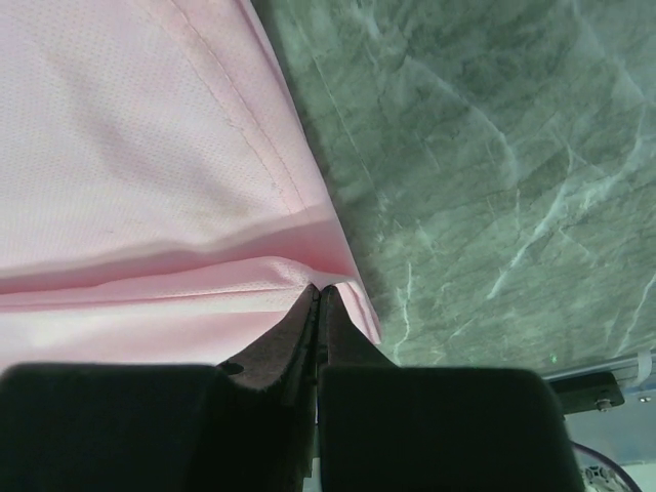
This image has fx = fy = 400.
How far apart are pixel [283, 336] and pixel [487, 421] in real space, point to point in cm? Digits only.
6.8
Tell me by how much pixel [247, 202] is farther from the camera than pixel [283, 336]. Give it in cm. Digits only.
5.4
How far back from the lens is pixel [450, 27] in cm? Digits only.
10.0
